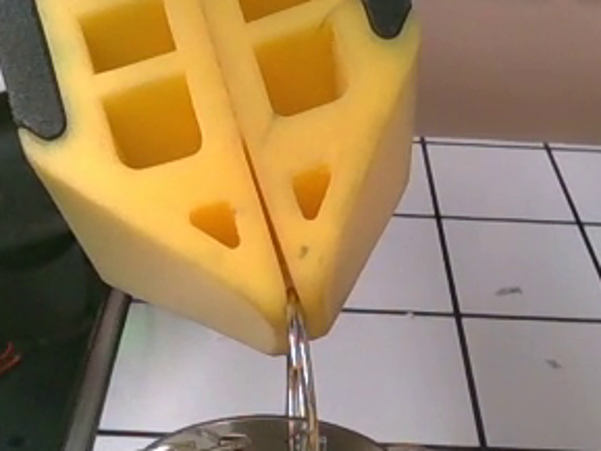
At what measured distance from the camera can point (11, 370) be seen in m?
0.431

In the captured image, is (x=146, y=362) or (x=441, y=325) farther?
(x=441, y=325)

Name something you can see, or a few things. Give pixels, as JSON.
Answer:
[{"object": "keyring", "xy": [300, 377]}]

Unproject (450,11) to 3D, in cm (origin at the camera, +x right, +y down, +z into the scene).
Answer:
(12.3, -17.6, 67.9)

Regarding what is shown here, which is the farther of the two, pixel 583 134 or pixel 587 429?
pixel 583 134

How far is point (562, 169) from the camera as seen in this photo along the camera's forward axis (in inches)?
25.08

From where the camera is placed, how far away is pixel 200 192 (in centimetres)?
9.8

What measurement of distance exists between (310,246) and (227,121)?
0.018m

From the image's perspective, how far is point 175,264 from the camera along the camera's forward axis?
0.328 ft

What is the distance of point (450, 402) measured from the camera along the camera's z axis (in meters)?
0.445

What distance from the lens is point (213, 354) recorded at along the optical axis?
0.463 metres

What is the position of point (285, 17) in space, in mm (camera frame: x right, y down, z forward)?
(-2, -26, 103)

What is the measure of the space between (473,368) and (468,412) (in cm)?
3.2

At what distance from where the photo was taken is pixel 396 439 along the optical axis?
424 mm

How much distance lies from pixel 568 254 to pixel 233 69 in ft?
1.614

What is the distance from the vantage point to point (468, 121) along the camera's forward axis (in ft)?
2.384

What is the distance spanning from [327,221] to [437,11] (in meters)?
0.618

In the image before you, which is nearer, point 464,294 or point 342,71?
point 342,71
